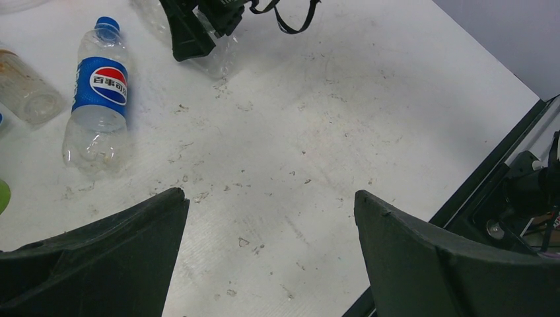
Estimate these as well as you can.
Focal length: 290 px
For pixel x=548, y=145 versus pixel x=467, y=228, closer to the camera is pixel x=467, y=228.
Straight-line distance, pixel x=235, y=288 to pixel x=32, y=80: 34.6 centimeters.
Of pixel x=32, y=80 and pixel x=442, y=267, the one with the larger depth is pixel x=32, y=80.
From the lens, pixel x=98, y=135 is about 34.5 centimeters away.
In camera coordinates, pixel x=32, y=238 has a depth of 31.8 centimeters.
